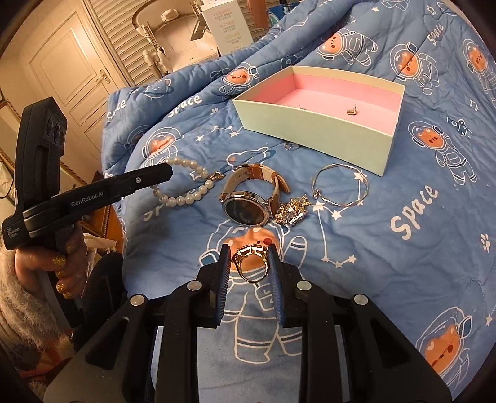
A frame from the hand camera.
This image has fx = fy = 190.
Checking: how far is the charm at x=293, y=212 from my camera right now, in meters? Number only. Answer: 0.156
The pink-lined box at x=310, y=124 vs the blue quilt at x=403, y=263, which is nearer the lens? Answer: blue quilt
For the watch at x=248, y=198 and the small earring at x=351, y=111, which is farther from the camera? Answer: small earring
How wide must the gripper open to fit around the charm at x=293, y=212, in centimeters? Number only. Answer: 2.1
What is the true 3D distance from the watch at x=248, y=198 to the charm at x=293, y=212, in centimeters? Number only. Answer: 4.0
